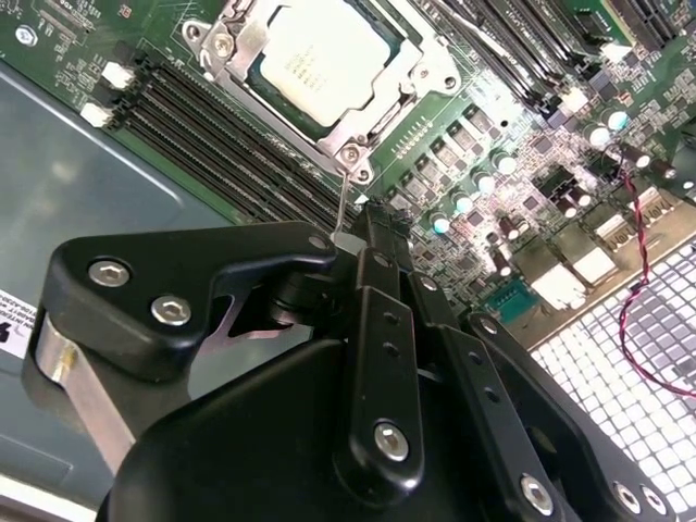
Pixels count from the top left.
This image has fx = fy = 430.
What's farther from the viewpoint: the seated dull silver square cpu at (317, 56) or the spot at (387, 407)? Of the seated dull silver square cpu at (317, 56) and the spot at (387, 407), the one sitting further away is the seated dull silver square cpu at (317, 56).
From where this photo was taken, how far away is the silver-grey metal frame cover at (234, 37) (mm)? Looking through the camera, the silver-grey metal frame cover at (234, 37) is about 172 millimeters away.
Nearer to camera: the spot at (498, 171), or the spot at (381, 405)? Checking the spot at (498, 171) against the spot at (381, 405), the one with less depth is the spot at (381, 405).
Can you tell if the spot at (492, 36) is more than 100 millimeters away from the camera? (yes/no) Yes.
how far away is the spot at (225, 78) from the camera in this shot
Report lengths in mm. Measured from the camera, the spot at (225, 78) is 182 millimeters away.
Can you tell if the spot at (381, 439) is more than 79 millimeters away from the camera? (yes/no) No.
Now find how far the silver-grey metal frame cover at (234, 37) is from the seated dull silver square cpu at (317, 56). Report lengths in mm. The direct distance between the seated dull silver square cpu at (317, 56) and the silver-grey metal frame cover at (234, 37) works out to 34 millimeters.
